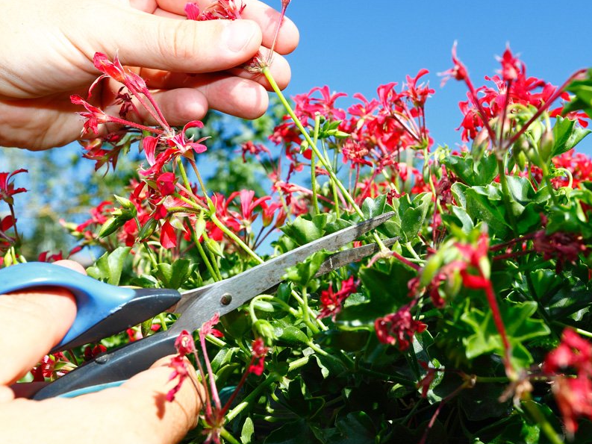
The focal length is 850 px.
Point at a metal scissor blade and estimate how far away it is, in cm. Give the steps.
Pixel: (260, 277)
Opposite edges: (169, 329), (391, 214)
Apparent size = √((391 − 169)² + (329 − 214)²) = 250 px
True size ≈ 11.7 cm
Distance = focal length × true size / apparent size = 850 × 11.7 / 250 = 39.8 cm
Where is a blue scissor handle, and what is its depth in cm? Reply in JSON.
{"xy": [54, 276], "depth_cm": 36.1}
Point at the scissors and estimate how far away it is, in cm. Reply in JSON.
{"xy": [152, 302], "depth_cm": 39.0}
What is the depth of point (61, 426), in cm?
31.3
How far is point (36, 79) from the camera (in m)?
0.569
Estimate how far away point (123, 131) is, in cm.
47.7
